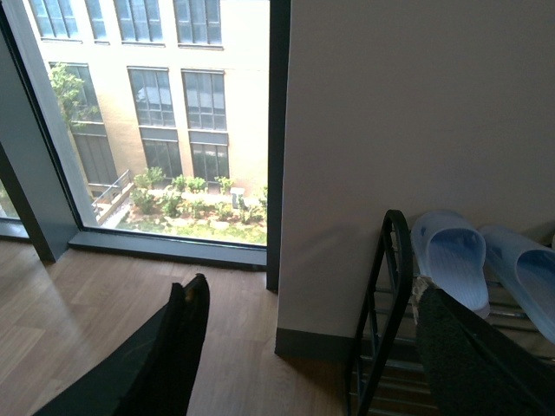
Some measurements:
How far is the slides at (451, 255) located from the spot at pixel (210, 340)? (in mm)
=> 684 millimetres
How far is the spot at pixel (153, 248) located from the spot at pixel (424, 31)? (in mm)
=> 1078 millimetres
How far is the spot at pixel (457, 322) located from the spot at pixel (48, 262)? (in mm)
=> 1432 millimetres
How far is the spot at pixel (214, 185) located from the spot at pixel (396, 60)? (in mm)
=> 730 millimetres
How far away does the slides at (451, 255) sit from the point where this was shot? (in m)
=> 0.526 metres
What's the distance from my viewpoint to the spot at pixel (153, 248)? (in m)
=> 1.238 metres
